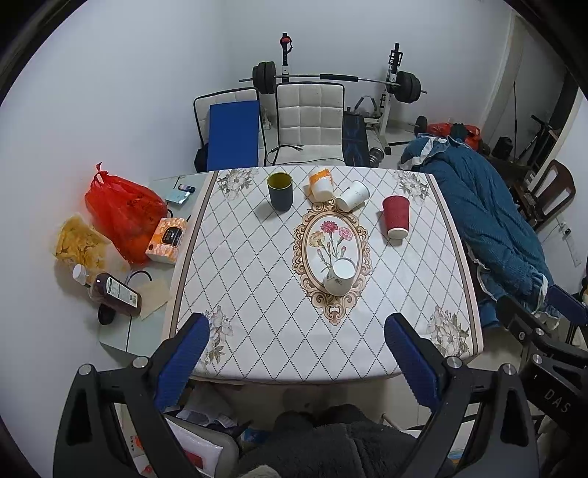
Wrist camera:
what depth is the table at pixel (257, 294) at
0.56 m
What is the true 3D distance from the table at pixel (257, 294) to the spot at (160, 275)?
0.31 m
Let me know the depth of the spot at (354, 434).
0.30 m
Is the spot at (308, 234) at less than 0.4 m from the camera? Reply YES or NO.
NO
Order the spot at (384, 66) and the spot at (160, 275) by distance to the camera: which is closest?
The spot at (160, 275)
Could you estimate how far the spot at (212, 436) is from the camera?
0.57 m
